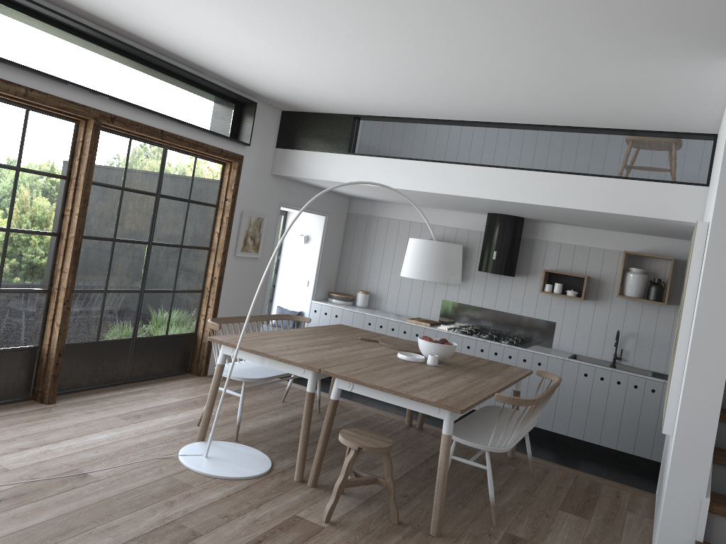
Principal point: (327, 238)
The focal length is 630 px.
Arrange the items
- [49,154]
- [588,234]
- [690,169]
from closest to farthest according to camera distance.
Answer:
[49,154], [690,169], [588,234]

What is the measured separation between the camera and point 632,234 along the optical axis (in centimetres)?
674

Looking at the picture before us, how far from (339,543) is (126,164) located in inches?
134

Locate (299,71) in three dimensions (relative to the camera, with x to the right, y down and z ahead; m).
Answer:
(-0.22, -1.33, 4.97)

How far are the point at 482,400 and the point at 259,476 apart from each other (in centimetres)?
149

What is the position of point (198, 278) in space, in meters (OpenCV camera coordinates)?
(-1.27, 0.40, 6.20)

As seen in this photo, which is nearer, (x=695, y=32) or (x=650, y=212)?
(x=695, y=32)

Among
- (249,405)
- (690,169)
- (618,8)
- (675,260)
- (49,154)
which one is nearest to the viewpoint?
(618,8)

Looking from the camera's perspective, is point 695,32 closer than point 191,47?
Yes

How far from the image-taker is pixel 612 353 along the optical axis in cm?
674

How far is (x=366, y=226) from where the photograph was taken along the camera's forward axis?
8.28m

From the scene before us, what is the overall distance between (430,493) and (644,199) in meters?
2.84

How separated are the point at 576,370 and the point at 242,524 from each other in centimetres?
426

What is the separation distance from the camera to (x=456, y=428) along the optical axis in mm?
4193

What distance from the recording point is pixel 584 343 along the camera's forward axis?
6.88 meters

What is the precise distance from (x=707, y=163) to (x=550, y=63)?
1991mm

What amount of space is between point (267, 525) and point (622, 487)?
3.14m

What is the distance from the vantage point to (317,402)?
5652 mm

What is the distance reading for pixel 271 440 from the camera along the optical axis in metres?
4.73

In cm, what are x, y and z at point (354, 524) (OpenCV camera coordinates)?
(16, 163, 356)

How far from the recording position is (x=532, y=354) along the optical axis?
21.6ft

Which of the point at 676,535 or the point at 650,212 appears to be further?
the point at 650,212

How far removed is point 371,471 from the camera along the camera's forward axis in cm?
443
